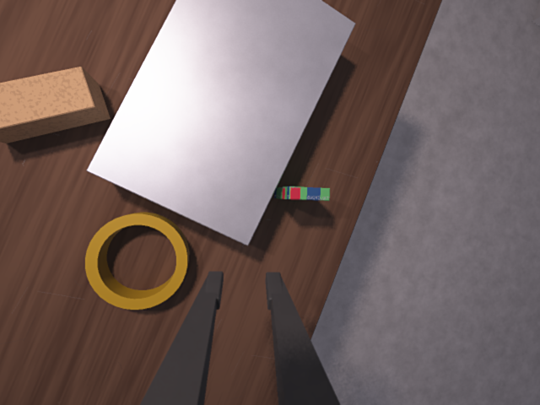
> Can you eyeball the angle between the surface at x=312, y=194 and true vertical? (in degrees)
roughly 90°
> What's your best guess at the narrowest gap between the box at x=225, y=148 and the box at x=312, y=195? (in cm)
roughly 0.9 cm
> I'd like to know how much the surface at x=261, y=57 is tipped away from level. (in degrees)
roughly 0°
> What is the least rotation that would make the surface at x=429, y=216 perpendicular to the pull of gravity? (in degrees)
roughly 0°
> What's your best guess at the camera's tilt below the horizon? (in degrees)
roughly 77°
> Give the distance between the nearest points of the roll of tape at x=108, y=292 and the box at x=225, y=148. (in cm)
roughly 1.5 cm
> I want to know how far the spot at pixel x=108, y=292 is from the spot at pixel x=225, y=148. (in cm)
roughly 18.5 cm
